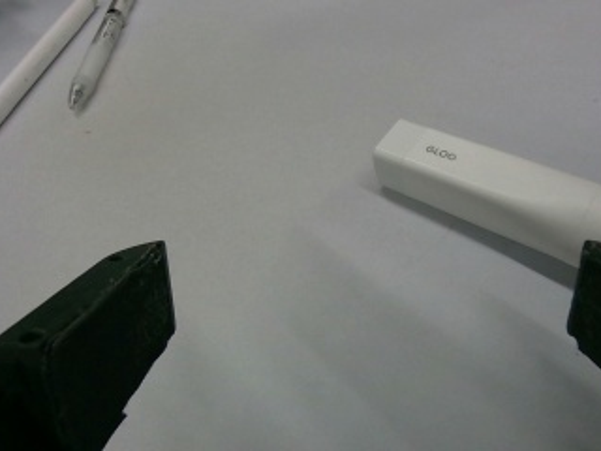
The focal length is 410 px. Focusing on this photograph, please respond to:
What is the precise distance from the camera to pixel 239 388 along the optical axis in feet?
0.421

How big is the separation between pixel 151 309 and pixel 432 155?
9.5 cm

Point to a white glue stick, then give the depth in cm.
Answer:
[526, 192], 11.4 cm

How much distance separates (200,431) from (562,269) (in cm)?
12.0

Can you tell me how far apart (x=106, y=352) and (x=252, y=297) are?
76mm

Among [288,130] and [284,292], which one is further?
[288,130]

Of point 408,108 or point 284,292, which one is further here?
point 408,108

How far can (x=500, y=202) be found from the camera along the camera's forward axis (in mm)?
118

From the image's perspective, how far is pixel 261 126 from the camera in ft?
0.633

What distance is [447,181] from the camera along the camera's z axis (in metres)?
0.126

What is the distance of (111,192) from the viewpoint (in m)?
0.197

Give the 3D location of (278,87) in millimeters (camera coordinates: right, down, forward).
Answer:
(-10, -70, 207)

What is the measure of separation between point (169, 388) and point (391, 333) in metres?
0.073

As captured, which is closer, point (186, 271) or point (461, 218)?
point (461, 218)

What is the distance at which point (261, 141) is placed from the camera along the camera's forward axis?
18.8 cm

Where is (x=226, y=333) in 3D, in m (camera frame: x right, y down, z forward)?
(-0.025, 0.036, 0.140)

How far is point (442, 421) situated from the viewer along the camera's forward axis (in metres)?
0.106

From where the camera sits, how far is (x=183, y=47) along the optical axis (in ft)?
0.835
